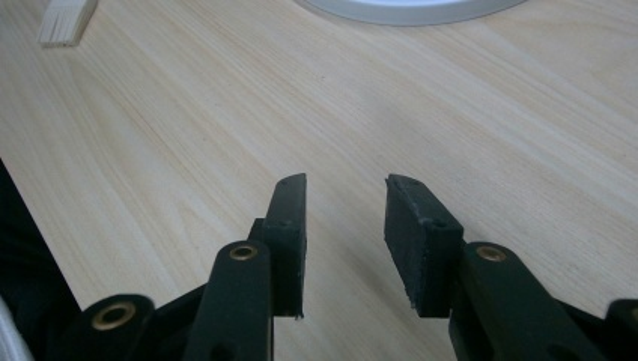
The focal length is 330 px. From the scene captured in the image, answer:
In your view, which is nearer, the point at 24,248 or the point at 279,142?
the point at 279,142

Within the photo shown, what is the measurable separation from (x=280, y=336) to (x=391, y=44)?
0.151 m

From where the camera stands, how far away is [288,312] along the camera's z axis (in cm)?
7.3

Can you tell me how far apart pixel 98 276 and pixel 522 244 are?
0.623 feet

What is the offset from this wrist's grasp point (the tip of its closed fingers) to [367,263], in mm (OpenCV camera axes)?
(12, 28, 23)

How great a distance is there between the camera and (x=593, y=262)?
121 mm

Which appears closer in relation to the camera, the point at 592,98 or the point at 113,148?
the point at 592,98

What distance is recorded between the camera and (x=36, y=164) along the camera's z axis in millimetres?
190

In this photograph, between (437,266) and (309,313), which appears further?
(309,313)

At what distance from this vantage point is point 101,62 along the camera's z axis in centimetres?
21.0

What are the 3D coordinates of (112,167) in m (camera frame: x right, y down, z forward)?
(-0.113, -0.007, 0.178)

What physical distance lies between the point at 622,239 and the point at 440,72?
10.1 centimetres

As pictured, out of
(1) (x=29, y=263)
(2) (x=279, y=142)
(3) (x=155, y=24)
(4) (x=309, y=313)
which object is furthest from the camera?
(1) (x=29, y=263)

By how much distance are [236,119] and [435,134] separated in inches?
3.96

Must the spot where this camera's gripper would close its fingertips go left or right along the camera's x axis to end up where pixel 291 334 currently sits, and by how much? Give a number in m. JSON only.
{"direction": "left", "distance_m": 0.020}

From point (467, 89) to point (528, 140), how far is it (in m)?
0.036

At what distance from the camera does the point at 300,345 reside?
0.426 ft

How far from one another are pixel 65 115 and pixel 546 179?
26.2cm

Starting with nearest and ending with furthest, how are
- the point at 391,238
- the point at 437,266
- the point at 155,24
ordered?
the point at 437,266 < the point at 391,238 < the point at 155,24

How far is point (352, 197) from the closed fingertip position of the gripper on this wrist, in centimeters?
3.5

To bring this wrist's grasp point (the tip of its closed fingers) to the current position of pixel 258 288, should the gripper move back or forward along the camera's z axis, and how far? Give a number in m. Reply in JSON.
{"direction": "back", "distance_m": 0.054}

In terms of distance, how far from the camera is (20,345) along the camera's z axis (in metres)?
0.202

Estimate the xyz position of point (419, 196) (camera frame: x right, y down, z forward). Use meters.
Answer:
(0.025, 0.004, 0.082)

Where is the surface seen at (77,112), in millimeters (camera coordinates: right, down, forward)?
(-148, -42, 199)

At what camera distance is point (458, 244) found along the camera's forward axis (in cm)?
6.9

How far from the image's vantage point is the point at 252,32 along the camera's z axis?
0.639 ft

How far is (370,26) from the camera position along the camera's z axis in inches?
7.07
